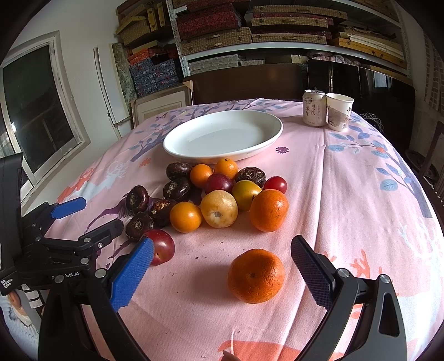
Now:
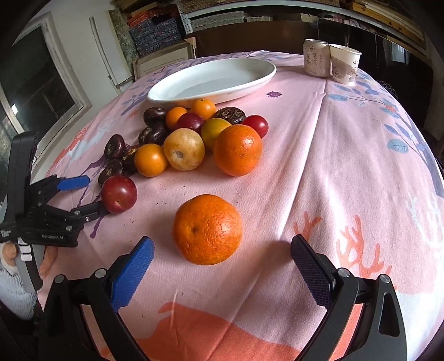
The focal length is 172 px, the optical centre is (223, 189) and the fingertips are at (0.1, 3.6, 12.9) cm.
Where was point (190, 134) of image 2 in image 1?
[227, 196]
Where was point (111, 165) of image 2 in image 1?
[139, 217]
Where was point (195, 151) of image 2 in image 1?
[232, 212]
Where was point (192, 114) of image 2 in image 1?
[221, 175]
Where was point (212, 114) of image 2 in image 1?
[236, 174]
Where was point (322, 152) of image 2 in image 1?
[330, 204]
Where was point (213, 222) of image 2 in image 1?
[268, 266]
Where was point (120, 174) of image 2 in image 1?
[151, 228]
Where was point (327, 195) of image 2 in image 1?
[338, 238]
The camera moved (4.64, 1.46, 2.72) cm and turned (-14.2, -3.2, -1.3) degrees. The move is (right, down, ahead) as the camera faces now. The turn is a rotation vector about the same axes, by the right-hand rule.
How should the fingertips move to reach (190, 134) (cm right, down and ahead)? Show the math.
In image 1: (227, 196)
Lens distortion: small
With the camera's turn undone = (227, 196) rotated by (14.2, 3.2, 1.3) degrees = (237, 153)
Disparity in x = 237 - 190 = 47 px
Pixels from centre = 237 - 223 = 14 px
Depth = (focal length * move right - pixels from centre * move ahead) / disparity = (172 * 4.64 - 14 * 2.72) / 47 = (798.08 - 38.08) / 47 = 760 / 47 = 16.2 cm
Right of the camera ~ -3.2 cm
Down from the camera ~ -5.4 cm
Offset = (right, down, depth) - fingertips = (-3.2, -5.4, 16.2) - (0.1, 3.6, 12.9) = (-3.3, -9.0, 3.3) cm
Is that point where the fingertips would close? no
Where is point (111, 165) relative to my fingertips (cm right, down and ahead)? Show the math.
In image 1: (139, 217)
Lens distortion: too large to triangulate
Depth by eye ~ 18.9 cm
Right of the camera ~ -14.7 cm
Down from the camera ~ -3.2 cm
Offset = (right, down, depth) - fingertips = (-14.7, -3.2, 18.9) - (0.1, 3.6, 12.9) = (-14.8, -6.8, 6.0) cm
Is that point where the fingertips would close? no
